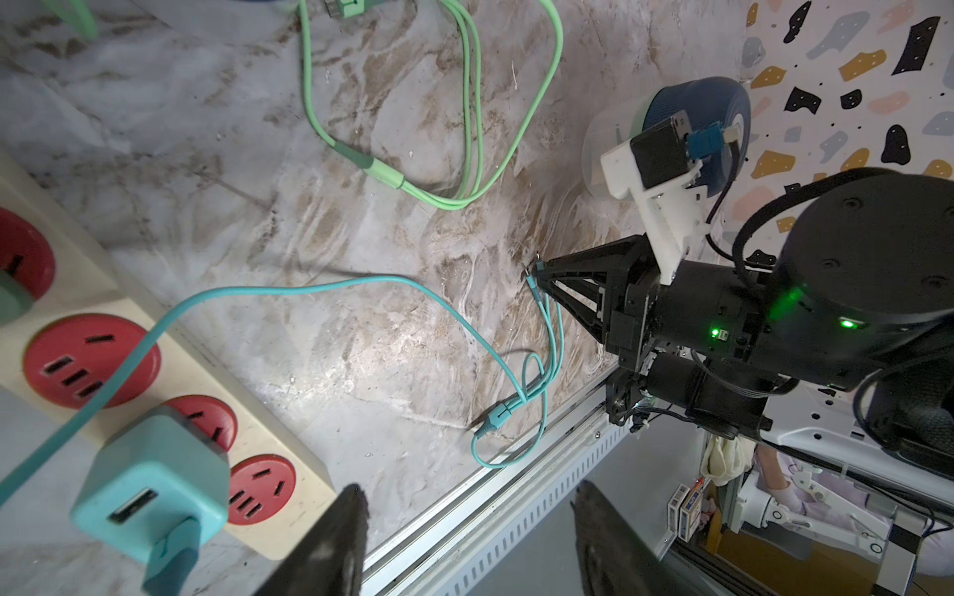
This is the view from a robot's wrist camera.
<question>Estimate how much forward motion is left before the fingertips come level with the teal adapter at (154, 495). (in mm) Just the number.</question>
<answer>13</answer>
<question>I want to know how far the power strip at (91, 288) is from the camera. (in mm) Just the number.</question>
<answer>127</answer>
<question>What translation, sideways and vertical only, points the jaws at the power strip at (91, 288) in mm? Just the number. Use signs: + is left and up.</question>
<answer>145, 38</answer>
<question>Which side would I find the teal adapter at (154, 495) on relative to my fingers, left or right?</question>
<answer>left</answer>
